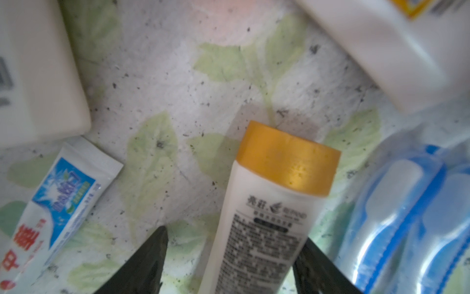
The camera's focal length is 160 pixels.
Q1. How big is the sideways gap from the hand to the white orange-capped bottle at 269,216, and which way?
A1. Right 0.6 inches.

